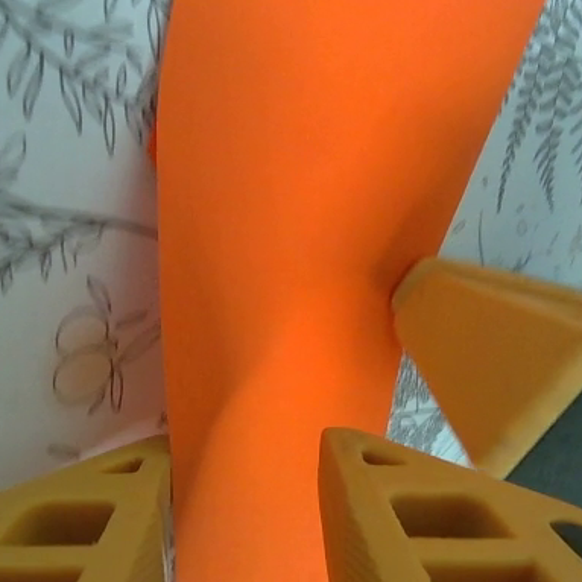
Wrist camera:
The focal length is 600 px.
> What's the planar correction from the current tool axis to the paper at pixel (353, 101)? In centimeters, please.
1.9 centimeters to the right, 4.7 centimeters up
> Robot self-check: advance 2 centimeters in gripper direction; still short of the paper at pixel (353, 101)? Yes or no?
yes
